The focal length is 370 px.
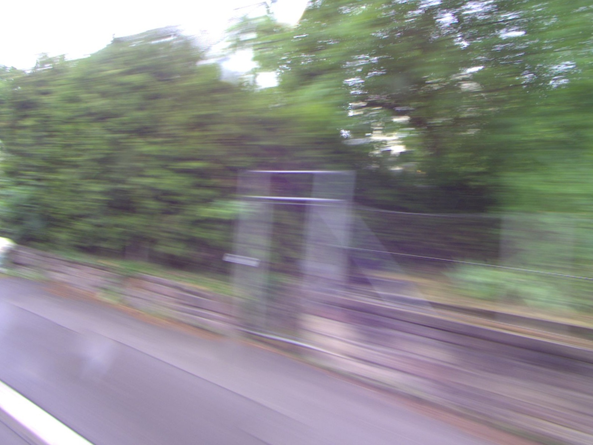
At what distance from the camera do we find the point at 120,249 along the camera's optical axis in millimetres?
6126

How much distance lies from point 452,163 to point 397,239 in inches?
85.1

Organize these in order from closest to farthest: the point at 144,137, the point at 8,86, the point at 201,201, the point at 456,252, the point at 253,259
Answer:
the point at 253,259 < the point at 201,201 < the point at 144,137 < the point at 8,86 < the point at 456,252

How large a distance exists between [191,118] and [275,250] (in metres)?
2.27

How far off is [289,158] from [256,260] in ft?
5.58

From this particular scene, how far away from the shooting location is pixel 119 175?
5.71 meters

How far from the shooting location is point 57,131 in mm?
6591

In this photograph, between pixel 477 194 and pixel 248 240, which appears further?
pixel 477 194

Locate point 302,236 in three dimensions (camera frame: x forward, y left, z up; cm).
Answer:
(656, -12, -24)

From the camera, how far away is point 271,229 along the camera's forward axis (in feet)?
19.5

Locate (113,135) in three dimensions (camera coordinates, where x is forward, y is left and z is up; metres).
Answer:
(5.83, 2.87, 1.32)

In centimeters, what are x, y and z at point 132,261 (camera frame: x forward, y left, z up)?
(599, 267, -61)

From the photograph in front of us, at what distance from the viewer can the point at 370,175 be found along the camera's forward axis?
27.8 feet

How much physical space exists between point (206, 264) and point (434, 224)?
590 centimetres

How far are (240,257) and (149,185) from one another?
5.49ft

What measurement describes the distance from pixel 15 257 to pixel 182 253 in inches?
169

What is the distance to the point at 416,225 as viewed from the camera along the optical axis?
894cm

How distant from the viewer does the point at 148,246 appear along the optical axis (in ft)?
19.8

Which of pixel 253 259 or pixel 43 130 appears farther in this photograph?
pixel 43 130

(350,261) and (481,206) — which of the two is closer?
(350,261)

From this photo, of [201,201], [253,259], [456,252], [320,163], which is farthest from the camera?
[456,252]

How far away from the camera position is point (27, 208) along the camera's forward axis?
281 inches

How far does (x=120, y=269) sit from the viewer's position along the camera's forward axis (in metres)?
5.77
